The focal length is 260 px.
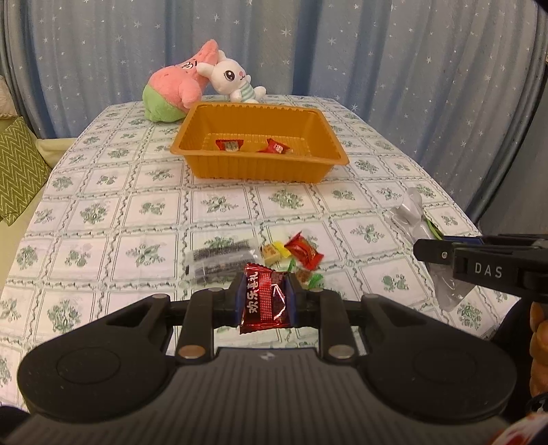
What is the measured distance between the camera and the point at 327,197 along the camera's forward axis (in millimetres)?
401

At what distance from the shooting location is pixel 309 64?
0.80 m

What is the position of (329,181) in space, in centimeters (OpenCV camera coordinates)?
(10.8, -6.1, 43.3)

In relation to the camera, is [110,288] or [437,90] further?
[437,90]

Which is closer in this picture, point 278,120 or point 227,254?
point 227,254

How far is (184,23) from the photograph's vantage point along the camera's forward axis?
2.303ft

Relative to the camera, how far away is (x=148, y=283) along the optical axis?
0.26 m

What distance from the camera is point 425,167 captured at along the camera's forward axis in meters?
1.11

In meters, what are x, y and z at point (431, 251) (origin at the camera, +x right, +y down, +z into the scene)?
(0.127, 0.027, 0.167)

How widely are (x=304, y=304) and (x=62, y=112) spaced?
4.590ft

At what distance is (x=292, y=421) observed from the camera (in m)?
0.04

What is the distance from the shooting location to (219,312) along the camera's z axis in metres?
0.09

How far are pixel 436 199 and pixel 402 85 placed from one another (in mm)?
624

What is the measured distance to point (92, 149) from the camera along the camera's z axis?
0.45 meters

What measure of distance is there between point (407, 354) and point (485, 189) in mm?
1428

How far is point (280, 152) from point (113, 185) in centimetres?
30.1

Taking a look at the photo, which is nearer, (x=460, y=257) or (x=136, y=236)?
(x=460, y=257)

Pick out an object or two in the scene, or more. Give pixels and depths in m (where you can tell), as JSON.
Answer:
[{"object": "dark red candy packet", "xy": [264, 301], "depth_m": 0.138}, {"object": "yellow candy", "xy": [274, 252], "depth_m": 0.295}, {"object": "white bunny plush", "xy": [233, 79], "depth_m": 0.550}, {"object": "green zigzag cushion", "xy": [17, 171]}, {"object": "orange tray", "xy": [206, 137], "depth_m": 0.497}, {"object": "dark clear-wrapped packet", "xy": [219, 262]}]
